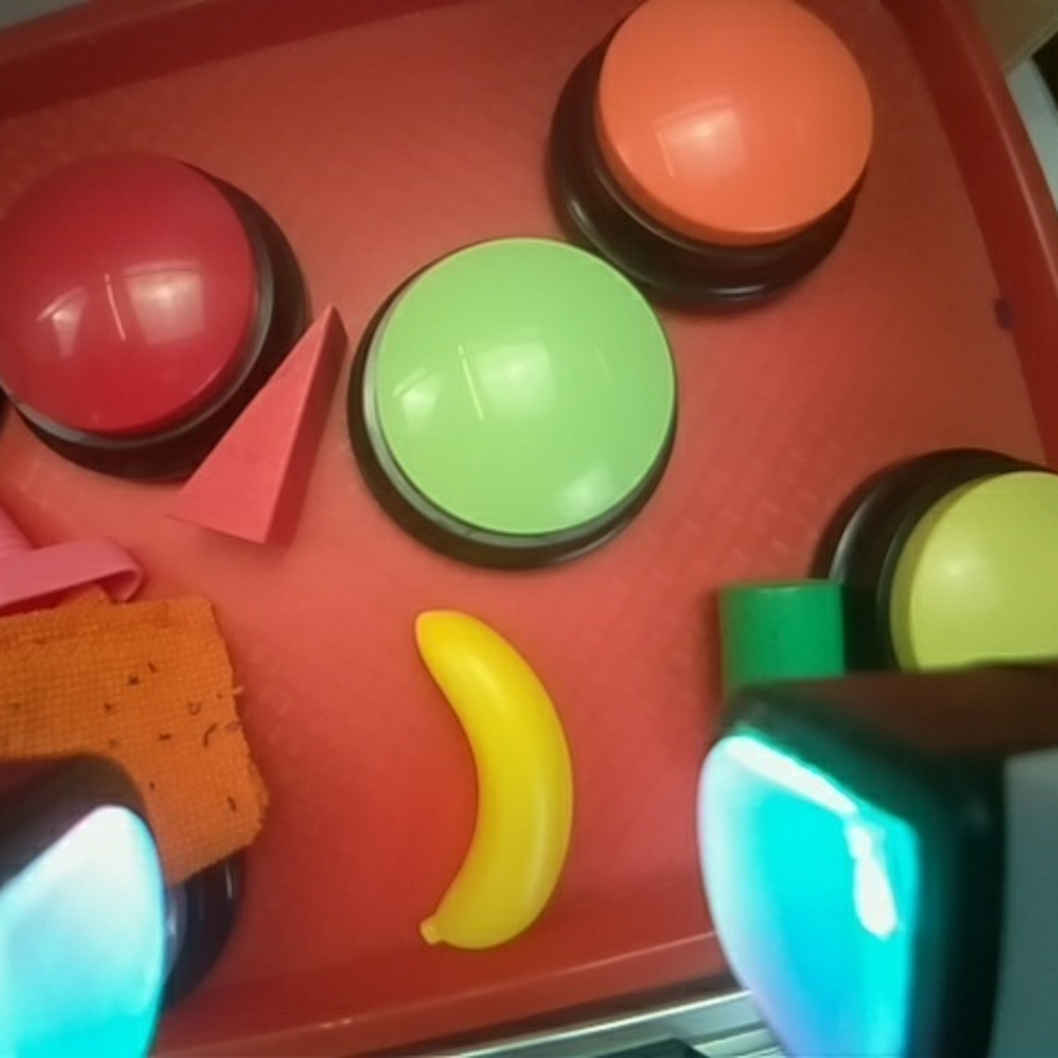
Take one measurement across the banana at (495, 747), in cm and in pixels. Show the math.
True size ≈ 8.6 cm
Endpoints: (493, 630), (499, 945)
Size in the image = sqrt((499 - 493)^2 + (945 - 630)^2) = 315 px
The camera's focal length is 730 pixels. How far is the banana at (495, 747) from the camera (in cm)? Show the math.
Distance from the camera = focal length * true size / size in the image = 730 * 8.6 / 315 = 19.9 cm
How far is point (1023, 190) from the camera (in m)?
0.20
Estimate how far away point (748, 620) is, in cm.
18.5
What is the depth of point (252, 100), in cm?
21.4
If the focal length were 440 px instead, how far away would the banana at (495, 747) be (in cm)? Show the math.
Distance from the camera = focal length * true size / size in the image = 440 * 8.6 / 315 = 12.0 cm
